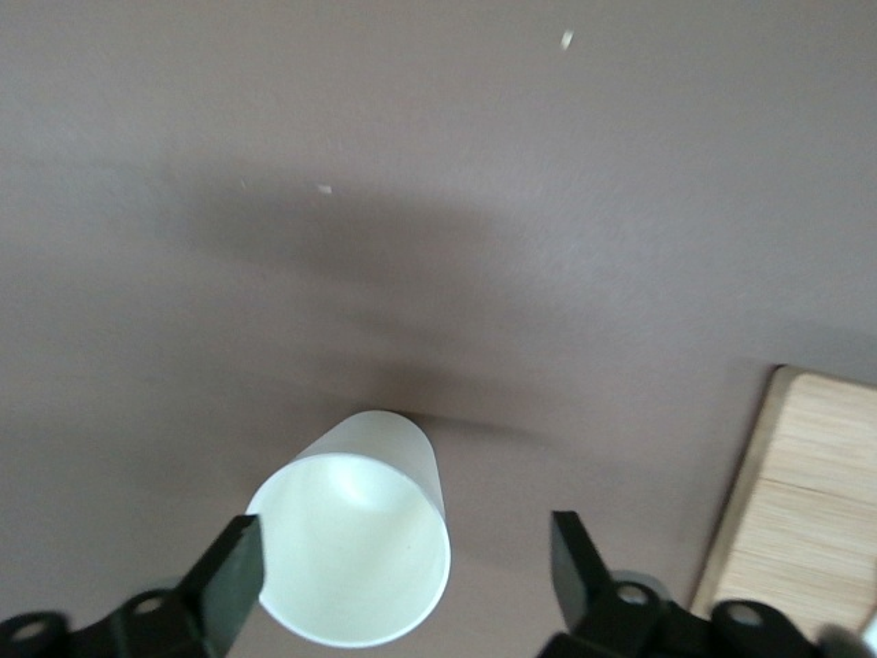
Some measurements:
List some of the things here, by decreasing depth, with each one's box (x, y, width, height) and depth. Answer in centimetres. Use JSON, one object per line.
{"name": "wooden cutting board", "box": [692, 367, 185, 272], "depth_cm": 24.7}
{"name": "white cup", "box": [247, 411, 204, 237], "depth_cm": 24.0}

